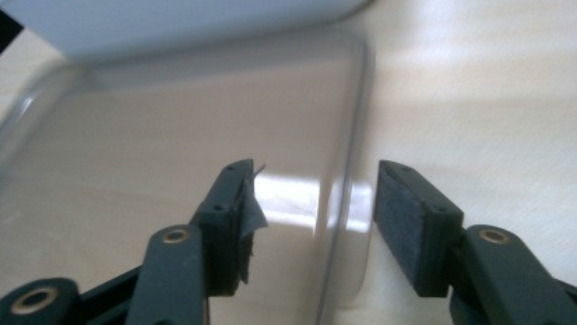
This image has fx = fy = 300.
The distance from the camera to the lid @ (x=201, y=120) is 19 cm.
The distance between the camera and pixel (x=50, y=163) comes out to 23 cm.
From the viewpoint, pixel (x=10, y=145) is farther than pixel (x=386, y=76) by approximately 12 cm.
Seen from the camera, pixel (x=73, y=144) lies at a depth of 24 cm.
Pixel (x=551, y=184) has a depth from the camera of 10 cm.
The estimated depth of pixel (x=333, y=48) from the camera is 18 cm.
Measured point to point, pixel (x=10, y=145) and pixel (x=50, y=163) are 8 cm apart.
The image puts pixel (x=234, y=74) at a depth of 20 cm.
